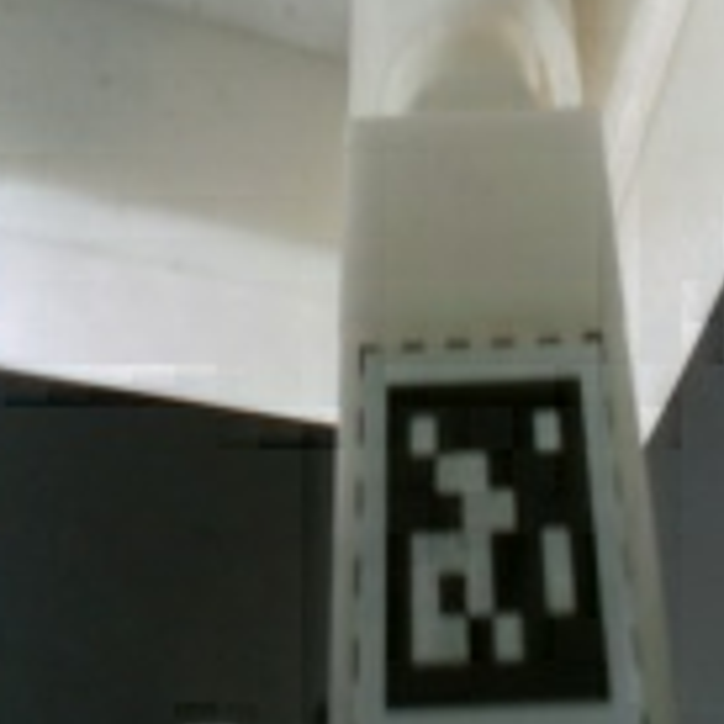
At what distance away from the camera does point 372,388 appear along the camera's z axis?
0.078 meters

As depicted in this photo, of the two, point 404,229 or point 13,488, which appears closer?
point 404,229

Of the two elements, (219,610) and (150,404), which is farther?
(219,610)

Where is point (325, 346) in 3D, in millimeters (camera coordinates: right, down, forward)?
(-6, -2, 142)

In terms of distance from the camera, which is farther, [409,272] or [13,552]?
[13,552]

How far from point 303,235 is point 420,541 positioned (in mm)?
63

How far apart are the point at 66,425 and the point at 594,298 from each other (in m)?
0.155

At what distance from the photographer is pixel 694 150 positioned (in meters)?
0.119

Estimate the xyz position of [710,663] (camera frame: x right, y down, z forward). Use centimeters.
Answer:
(11.1, 5.4, 25.8)

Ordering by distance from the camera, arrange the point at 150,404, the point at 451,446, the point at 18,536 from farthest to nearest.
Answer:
1. the point at 18,536
2. the point at 150,404
3. the point at 451,446

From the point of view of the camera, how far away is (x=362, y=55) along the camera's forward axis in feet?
0.382

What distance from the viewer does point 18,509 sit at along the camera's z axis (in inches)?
8.69

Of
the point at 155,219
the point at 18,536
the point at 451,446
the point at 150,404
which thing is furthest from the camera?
the point at 18,536

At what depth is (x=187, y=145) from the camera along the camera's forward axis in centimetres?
13.4

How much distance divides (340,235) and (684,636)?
167 mm

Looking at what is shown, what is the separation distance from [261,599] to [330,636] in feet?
0.076

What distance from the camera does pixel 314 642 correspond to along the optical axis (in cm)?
25.3

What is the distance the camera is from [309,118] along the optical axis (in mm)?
140

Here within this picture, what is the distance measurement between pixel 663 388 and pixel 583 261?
0.074 metres

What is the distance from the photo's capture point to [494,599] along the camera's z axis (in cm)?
7.1

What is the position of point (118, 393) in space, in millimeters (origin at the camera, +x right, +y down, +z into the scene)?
(-55, 4, 198)

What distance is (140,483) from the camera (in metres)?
0.214

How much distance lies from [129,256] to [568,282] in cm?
7.8
